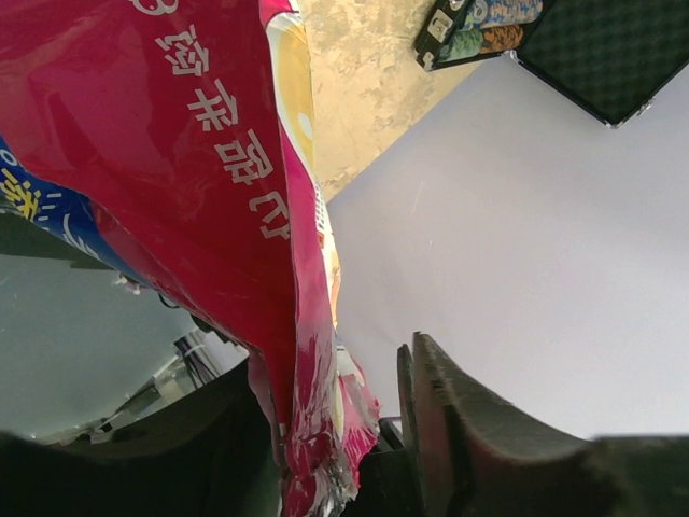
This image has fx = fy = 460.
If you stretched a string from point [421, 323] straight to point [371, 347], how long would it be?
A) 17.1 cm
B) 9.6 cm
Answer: B
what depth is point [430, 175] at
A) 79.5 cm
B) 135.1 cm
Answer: A
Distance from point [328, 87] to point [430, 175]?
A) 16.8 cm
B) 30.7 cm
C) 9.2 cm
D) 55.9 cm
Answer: B
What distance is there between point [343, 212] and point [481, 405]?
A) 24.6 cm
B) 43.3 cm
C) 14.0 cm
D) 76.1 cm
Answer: D
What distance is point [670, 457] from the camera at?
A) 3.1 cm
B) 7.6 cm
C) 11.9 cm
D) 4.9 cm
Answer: A
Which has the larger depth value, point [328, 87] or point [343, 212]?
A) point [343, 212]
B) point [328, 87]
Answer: A
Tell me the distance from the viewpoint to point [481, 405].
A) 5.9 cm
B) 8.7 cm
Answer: B
